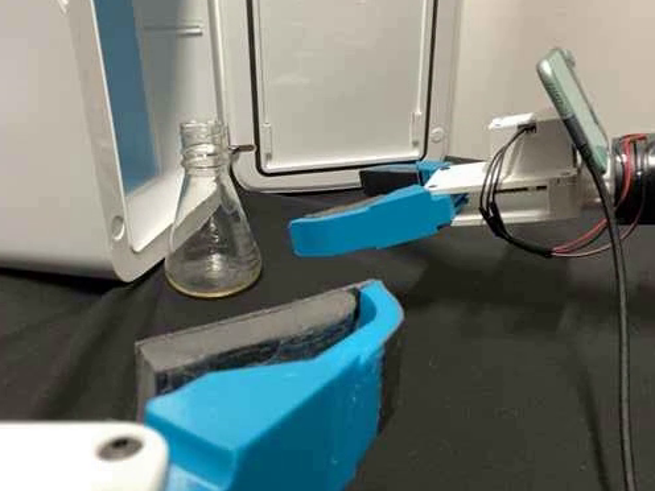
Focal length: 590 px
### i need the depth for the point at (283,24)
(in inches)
24.5 inches or so.

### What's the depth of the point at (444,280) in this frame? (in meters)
The camera is 0.490 meters from the point at (444,280).

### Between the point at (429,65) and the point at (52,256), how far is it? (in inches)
~17.9 inches

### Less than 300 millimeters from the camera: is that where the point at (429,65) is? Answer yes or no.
no

